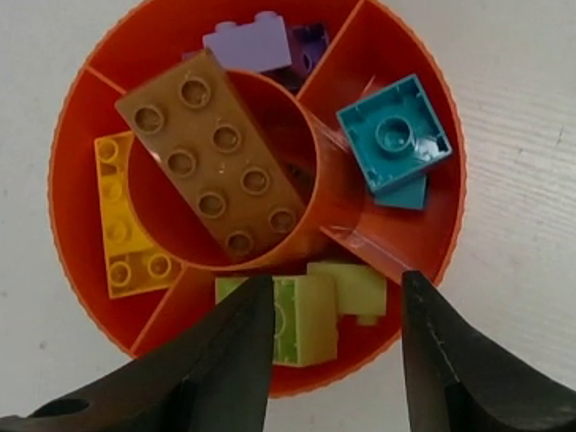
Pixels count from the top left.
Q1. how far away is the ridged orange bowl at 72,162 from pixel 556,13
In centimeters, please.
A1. Roughly 22.1 cm

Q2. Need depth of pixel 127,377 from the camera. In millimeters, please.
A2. Roughly 90 mm

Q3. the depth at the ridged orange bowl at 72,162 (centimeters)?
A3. Roughly 24.0 cm

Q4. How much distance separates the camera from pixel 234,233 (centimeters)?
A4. Roughly 19.8 cm

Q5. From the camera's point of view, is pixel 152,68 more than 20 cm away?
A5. Yes

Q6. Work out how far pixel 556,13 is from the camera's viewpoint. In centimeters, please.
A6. Roughly 27.9 cm

